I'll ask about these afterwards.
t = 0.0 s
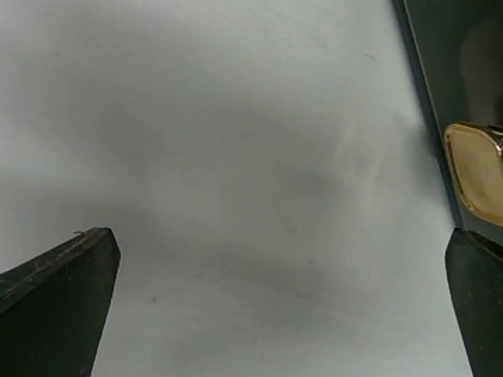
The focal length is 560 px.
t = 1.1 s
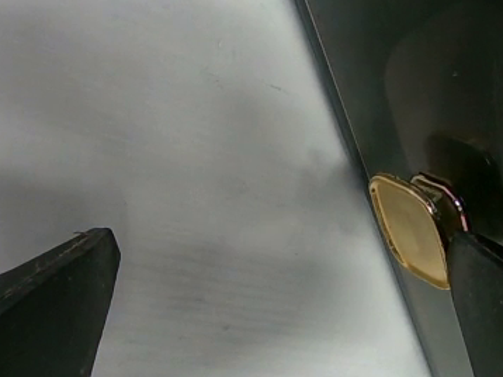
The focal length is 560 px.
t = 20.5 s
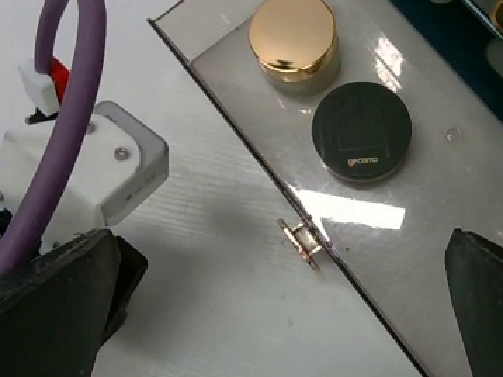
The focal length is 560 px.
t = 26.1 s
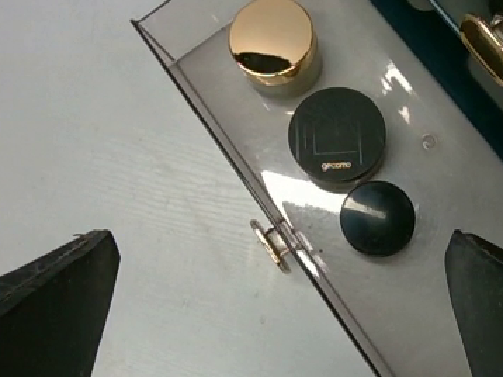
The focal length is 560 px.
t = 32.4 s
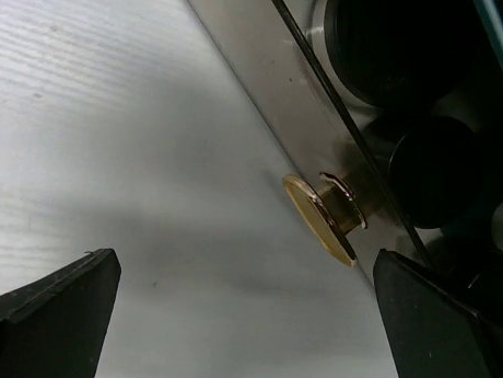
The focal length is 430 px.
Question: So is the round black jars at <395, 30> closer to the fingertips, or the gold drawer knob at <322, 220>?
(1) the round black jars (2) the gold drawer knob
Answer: (2) the gold drawer knob

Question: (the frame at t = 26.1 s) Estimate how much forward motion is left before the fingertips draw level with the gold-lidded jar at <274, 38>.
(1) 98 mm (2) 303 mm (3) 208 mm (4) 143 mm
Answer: (3) 208 mm

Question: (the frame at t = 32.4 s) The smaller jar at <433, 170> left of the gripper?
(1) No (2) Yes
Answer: (1) No

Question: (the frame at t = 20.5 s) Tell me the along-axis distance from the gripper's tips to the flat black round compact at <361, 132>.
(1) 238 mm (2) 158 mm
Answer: (2) 158 mm

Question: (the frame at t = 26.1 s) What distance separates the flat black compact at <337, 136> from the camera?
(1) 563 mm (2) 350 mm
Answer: (2) 350 mm

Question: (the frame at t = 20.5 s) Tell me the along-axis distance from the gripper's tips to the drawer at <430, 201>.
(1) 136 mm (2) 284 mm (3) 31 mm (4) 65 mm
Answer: (1) 136 mm

